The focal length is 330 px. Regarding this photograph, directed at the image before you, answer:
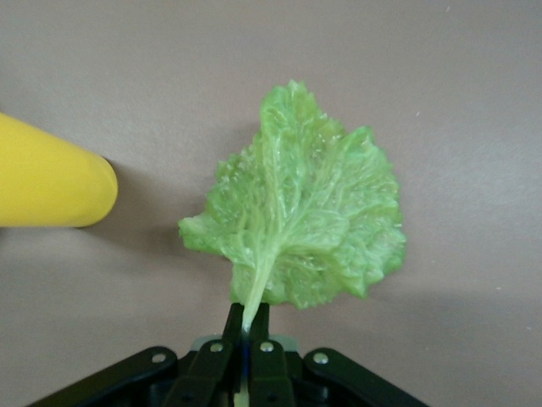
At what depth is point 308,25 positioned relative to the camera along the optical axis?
212mm

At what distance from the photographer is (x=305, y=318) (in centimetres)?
19.9

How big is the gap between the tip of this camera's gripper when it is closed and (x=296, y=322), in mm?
44

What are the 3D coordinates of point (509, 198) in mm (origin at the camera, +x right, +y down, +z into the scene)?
(148, -4, 204)

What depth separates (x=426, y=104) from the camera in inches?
8.18

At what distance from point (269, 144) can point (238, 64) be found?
8.7 centimetres

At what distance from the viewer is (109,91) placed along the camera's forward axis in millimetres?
210

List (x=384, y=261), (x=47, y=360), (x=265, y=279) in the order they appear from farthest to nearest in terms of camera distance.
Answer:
(x=47, y=360) → (x=384, y=261) → (x=265, y=279)

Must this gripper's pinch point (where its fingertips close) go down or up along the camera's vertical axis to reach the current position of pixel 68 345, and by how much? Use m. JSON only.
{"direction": "down", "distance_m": 0.027}

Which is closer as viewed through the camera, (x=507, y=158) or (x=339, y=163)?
(x=339, y=163)

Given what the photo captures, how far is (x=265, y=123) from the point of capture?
155 millimetres

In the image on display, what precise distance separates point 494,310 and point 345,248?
118 mm

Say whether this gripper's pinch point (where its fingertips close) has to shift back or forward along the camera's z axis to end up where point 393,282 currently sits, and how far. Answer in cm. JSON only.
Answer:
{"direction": "forward", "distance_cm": 3.7}

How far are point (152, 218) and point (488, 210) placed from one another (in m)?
0.210

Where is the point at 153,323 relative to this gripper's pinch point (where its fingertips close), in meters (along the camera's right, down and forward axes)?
(-0.063, 0.013, 0.036)

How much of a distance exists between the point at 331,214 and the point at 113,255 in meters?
0.138

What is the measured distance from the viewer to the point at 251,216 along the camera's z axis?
155 millimetres

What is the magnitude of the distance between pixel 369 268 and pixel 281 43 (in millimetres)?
150

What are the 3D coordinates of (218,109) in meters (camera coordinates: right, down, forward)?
(-0.035, -0.060, 0.208)

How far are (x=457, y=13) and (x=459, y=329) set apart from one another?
202 mm

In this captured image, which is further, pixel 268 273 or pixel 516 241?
pixel 516 241

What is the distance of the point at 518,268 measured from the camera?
0.659 feet

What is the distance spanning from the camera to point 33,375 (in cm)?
19.9

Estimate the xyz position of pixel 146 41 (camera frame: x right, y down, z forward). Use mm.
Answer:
(-83, -106, 212)

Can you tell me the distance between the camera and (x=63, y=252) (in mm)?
203

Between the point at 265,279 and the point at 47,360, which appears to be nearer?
the point at 265,279

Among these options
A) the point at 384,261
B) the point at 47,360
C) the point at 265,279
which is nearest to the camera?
the point at 265,279
